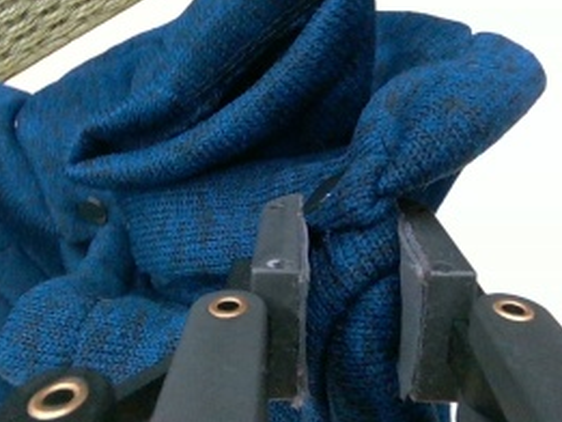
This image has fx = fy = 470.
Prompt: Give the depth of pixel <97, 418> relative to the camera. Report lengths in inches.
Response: About 2.1 in

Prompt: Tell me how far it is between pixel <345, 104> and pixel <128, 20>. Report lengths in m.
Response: About 0.301 m

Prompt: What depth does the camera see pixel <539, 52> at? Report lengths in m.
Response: About 0.290 m

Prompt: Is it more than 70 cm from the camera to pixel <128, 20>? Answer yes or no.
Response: No

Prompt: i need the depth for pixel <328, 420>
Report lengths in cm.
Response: About 9.2 cm

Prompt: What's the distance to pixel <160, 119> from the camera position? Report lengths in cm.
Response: About 12.8 cm

